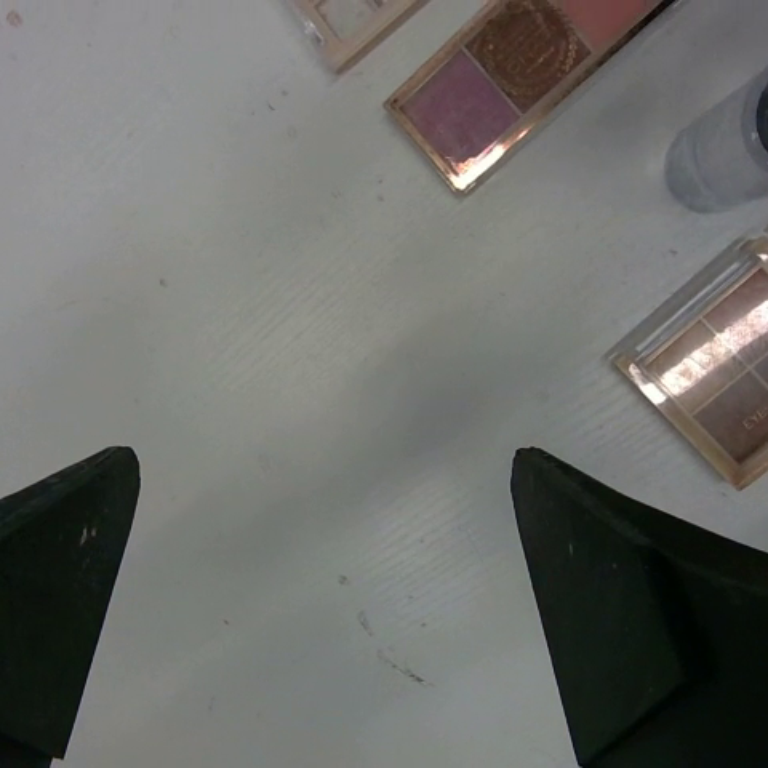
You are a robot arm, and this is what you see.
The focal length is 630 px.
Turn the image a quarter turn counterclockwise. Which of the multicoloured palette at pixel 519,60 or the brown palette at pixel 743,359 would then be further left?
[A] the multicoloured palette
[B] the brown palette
[A] the multicoloured palette

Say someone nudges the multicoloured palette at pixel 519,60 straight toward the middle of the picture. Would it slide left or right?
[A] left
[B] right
[A] left

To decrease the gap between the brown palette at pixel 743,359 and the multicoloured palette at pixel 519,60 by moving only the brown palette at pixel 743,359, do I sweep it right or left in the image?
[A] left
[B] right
[A] left

